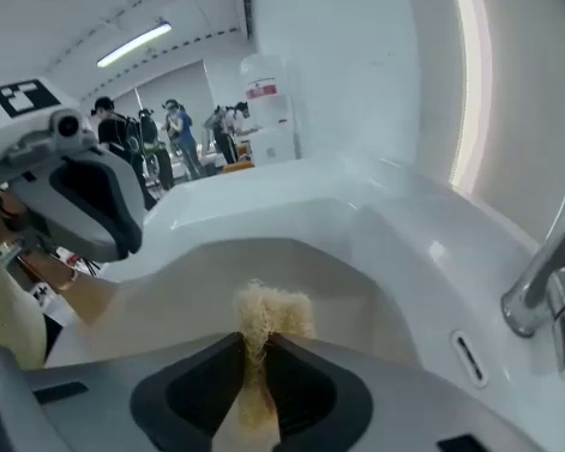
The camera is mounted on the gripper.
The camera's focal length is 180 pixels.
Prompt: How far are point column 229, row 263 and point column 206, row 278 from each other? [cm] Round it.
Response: Approximately 3 cm.

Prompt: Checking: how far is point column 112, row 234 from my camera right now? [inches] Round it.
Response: 3 in from the camera.

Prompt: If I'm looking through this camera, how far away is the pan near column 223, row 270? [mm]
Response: I'd say 218 mm.

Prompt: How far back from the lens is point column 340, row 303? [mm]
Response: Somewhere near 233 mm.

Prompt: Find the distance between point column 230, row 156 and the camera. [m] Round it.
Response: It's roughly 2.43 m from the lens.

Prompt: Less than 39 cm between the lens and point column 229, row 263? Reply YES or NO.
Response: YES

